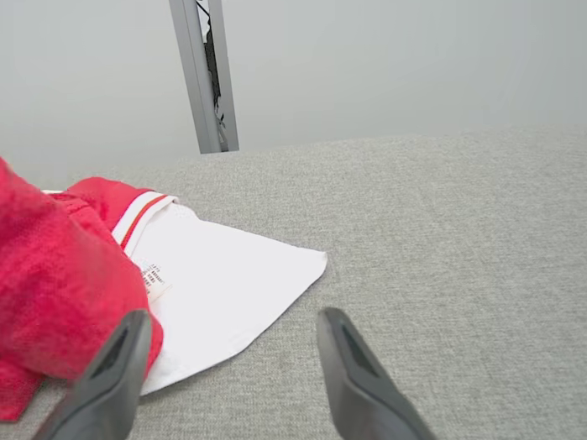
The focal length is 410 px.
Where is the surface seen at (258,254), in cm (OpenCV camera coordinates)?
(-2.0, 1.9, 22.9)

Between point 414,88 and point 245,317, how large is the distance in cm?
57.2

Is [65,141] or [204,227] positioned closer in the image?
[204,227]

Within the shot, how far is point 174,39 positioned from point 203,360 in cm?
55.5

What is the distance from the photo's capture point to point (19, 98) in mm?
611

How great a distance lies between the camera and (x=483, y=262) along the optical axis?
22.8 cm

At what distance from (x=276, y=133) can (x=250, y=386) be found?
57.1 cm

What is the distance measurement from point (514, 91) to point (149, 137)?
552 millimetres

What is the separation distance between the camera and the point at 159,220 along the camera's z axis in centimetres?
24.7

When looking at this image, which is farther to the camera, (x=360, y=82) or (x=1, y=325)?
(x=360, y=82)

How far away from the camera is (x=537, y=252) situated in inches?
9.30

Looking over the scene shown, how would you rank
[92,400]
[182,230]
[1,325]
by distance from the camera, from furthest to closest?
[182,230] > [1,325] > [92,400]

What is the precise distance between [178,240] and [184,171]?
0.135m

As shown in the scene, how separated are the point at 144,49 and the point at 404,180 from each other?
1.532ft

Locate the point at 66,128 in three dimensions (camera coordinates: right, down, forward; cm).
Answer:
(-36.1, -15.0, 63.9)

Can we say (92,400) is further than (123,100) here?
No

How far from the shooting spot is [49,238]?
0.139 m

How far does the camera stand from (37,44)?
58.2cm

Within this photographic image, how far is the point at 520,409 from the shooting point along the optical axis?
0.513 feet

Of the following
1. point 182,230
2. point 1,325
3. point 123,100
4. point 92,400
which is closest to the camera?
point 92,400

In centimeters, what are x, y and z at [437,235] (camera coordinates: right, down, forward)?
(8.1, 1.0, 25.0)

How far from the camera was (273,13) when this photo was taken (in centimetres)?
60.8

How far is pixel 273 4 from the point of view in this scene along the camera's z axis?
0.603 m
